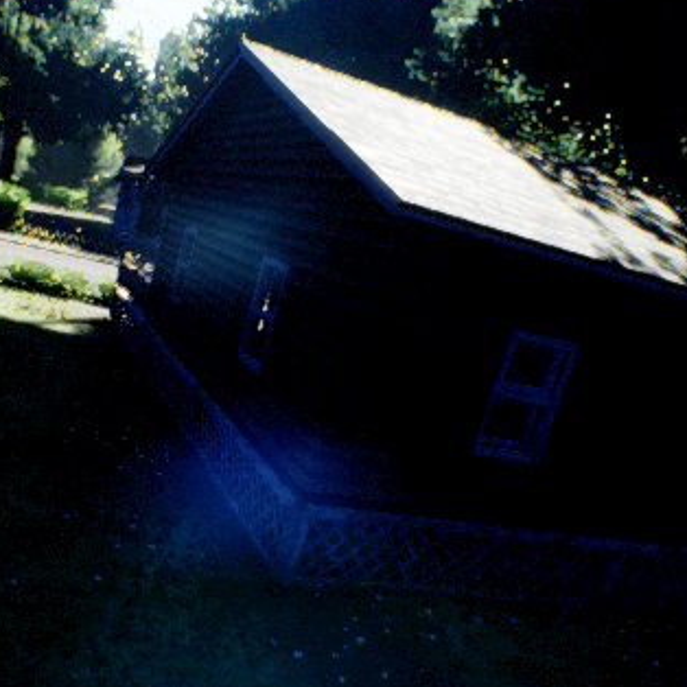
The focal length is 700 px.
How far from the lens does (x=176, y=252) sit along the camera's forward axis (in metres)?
15.1

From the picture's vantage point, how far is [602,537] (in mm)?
10224

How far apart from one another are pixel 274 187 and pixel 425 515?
17.0ft

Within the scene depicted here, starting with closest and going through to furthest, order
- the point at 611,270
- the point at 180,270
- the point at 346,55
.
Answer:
the point at 611,270
the point at 180,270
the point at 346,55

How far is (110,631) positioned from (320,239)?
16.6 feet

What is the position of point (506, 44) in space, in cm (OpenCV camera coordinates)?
(748, -1425, 3519)

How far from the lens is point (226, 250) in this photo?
12.0 metres

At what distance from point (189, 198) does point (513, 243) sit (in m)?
9.72

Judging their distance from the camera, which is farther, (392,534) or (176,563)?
(392,534)

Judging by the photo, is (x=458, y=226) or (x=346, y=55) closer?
(x=458, y=226)

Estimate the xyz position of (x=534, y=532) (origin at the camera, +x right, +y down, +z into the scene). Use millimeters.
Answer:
(2399, 2455, 9524)

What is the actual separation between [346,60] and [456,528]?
6995cm

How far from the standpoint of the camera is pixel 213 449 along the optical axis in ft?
39.7

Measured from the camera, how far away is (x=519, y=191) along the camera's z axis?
8.90 metres

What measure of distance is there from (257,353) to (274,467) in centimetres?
834

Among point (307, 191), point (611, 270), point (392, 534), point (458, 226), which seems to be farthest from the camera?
point (307, 191)

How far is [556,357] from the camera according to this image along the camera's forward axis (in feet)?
62.0

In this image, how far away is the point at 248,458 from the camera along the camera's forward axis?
30.2ft

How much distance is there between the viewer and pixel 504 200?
7971 millimetres

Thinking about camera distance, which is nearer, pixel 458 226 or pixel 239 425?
pixel 458 226

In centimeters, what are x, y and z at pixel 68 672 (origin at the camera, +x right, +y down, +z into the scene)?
(-230, 276, 554)

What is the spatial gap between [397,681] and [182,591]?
2.36 metres

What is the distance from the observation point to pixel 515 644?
28.4 ft
